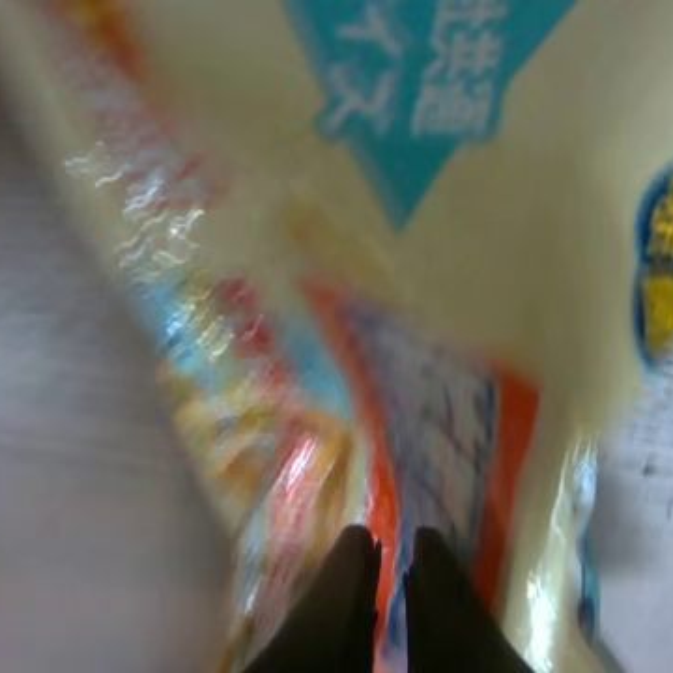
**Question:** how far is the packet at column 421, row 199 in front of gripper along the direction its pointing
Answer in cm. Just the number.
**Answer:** 4.0

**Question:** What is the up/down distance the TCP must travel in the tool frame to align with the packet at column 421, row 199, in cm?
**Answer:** up 4.7

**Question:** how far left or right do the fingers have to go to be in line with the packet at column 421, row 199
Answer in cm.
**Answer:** right 0.6

